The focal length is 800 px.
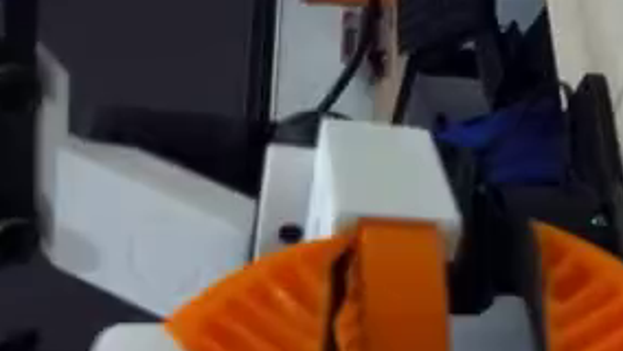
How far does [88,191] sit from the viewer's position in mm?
321

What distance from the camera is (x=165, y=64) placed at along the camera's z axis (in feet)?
6.434

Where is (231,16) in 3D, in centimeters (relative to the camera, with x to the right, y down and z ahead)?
(-19.1, -38.8, 202.7)

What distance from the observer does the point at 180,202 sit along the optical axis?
0.994 ft

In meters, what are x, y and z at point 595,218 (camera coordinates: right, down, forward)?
(0.156, 0.023, 0.426)

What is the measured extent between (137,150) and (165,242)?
0.152 ft

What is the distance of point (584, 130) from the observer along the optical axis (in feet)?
1.534

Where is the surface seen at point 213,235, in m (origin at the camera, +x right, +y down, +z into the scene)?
(-0.035, 0.022, 0.298)

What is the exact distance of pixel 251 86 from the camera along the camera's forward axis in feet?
6.484

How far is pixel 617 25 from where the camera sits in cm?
45.4

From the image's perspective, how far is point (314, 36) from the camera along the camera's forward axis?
212.4cm

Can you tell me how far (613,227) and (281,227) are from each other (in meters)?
0.228

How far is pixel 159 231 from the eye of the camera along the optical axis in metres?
0.311

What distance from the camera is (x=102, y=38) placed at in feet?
6.406
